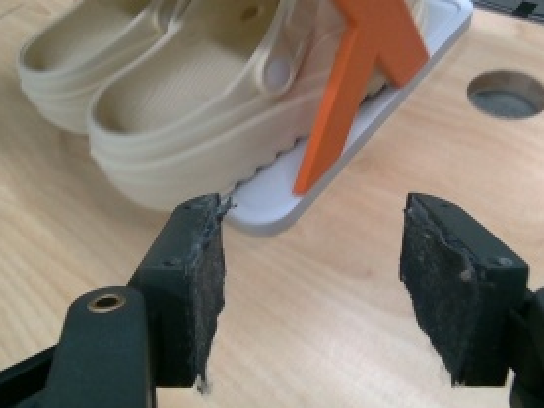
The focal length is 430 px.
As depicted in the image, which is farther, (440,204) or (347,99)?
(347,99)

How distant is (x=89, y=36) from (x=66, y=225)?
0.455 ft

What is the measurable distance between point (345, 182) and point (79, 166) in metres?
0.185

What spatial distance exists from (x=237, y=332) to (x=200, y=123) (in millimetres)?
105

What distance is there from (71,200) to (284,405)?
0.623 ft

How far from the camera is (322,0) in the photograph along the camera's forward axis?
21.5 centimetres

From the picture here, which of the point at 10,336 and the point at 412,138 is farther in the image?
the point at 412,138

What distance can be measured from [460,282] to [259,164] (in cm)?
18.1

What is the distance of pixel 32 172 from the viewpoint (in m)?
0.306

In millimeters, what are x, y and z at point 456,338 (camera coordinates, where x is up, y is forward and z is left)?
(-24, 77, -34)

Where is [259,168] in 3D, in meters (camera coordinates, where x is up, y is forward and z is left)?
(0.021, 0.259, 0.008)

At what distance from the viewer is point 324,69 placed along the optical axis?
0.240m

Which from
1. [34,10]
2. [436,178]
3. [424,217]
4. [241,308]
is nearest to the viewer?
[424,217]

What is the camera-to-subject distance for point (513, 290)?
7.0cm

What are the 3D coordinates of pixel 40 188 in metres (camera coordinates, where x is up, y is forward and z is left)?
(0.011, 0.294, 0.158)

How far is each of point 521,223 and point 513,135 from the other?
0.066 meters

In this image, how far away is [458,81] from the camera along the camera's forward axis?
294mm

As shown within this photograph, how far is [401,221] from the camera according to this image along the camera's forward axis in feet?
0.769

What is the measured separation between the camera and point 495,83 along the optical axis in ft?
0.988

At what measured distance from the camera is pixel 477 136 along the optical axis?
26.2 cm

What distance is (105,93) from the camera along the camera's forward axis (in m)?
0.238

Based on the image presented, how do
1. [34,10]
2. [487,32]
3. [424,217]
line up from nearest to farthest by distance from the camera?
[424,217], [487,32], [34,10]

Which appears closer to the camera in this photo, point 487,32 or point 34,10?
point 487,32
